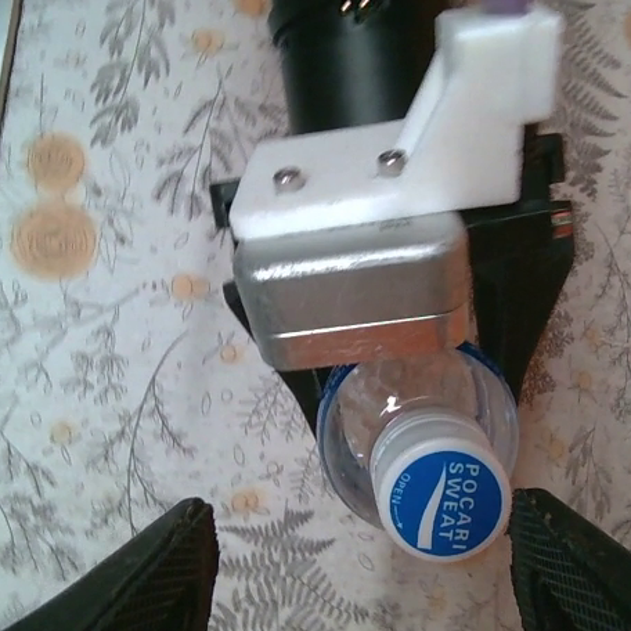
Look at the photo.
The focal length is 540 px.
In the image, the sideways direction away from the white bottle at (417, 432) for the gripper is left.
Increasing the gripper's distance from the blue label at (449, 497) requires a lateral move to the left.
